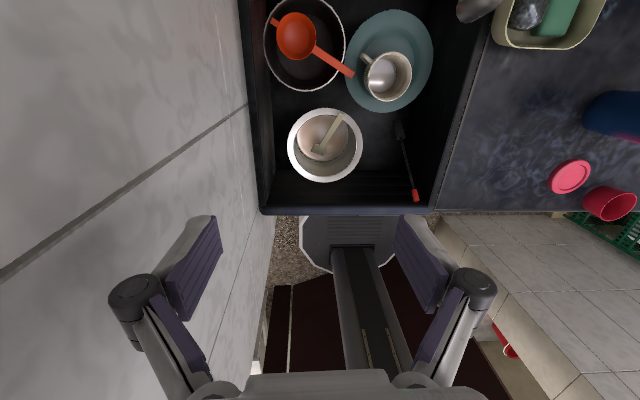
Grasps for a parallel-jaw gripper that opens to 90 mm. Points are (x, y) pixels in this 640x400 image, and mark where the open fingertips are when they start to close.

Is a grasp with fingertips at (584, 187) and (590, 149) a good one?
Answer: No

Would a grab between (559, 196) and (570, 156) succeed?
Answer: Yes

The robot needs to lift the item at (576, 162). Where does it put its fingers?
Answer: [[550, 194], [586, 155]]

